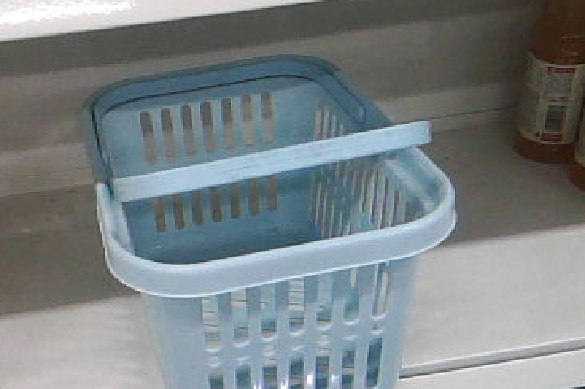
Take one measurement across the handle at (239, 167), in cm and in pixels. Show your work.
Actual span ≈ 17.0 cm
Endpoints: (113, 192), (430, 131)
Apparent span = √((430 - 113)² + (192 - 131)²) = 323 px
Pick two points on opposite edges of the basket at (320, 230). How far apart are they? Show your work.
Actual span ≈ 18.8 cm
Endpoints: (109, 265), (454, 209)
Apparent span = √((454 - 109)² + (265 - 209)²) = 350 px
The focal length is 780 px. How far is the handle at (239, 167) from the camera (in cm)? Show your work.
Depth = focal length × actual span / apparent span = 780 × 17.0 / 323 = 41.1 cm
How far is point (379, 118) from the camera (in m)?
0.521
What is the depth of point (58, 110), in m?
0.763
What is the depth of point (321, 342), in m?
0.468
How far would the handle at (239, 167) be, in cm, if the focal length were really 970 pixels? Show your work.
Depth = focal length × actual span / apparent span = 970 × 17.0 / 323 = 51.1 cm
